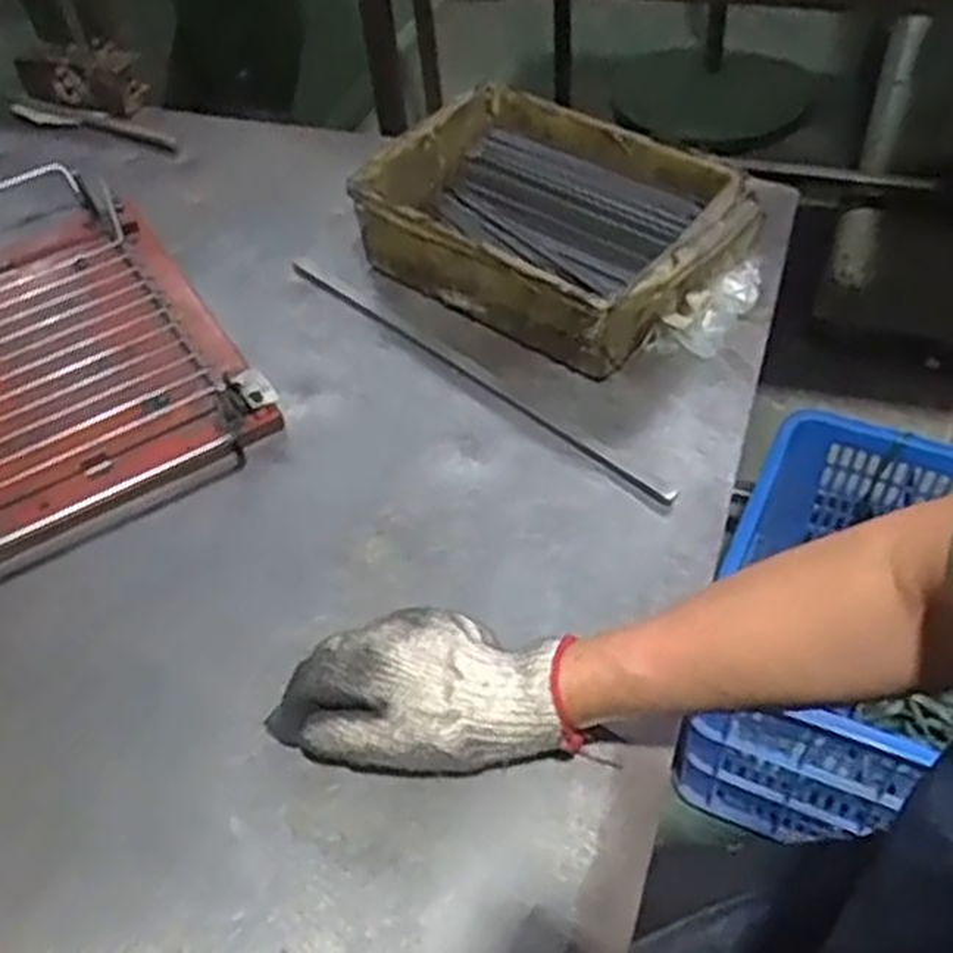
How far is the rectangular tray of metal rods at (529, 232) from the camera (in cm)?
76.2
